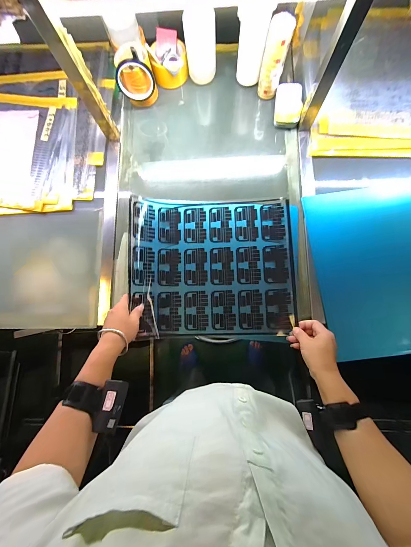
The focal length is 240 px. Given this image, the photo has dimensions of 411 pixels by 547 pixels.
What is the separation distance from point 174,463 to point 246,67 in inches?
31.56

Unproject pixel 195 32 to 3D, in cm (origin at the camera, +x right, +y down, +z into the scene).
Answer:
(-2.3, -58.3, 57.4)

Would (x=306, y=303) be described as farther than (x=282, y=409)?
Yes

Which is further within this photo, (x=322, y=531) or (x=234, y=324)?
(x=234, y=324)

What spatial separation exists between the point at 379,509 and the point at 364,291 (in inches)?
24.35

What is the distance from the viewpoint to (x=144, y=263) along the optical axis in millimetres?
550

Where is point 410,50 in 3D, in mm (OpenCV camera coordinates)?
(514, -559, 594)

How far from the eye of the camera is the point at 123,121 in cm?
64.1

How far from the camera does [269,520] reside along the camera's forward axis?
0.589ft

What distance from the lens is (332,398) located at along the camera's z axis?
0.395 metres

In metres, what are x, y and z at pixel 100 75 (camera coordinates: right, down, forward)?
(-0.298, -0.561, 0.673)

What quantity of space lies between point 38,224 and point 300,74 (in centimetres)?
79.2

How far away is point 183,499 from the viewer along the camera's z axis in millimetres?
183

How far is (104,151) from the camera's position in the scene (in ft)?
2.066

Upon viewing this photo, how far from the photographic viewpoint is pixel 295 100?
0.597 metres

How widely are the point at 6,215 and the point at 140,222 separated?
0.362 m

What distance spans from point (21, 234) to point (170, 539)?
27.71 inches

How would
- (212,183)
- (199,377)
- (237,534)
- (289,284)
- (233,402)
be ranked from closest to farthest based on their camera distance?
(237,534) < (233,402) < (289,284) < (212,183) < (199,377)

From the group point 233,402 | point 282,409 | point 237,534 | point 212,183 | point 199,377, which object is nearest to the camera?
point 237,534

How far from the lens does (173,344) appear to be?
1.247m

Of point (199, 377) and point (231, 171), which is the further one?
point (199, 377)

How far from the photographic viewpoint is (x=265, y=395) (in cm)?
40.6

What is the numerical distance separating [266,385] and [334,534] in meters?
1.097
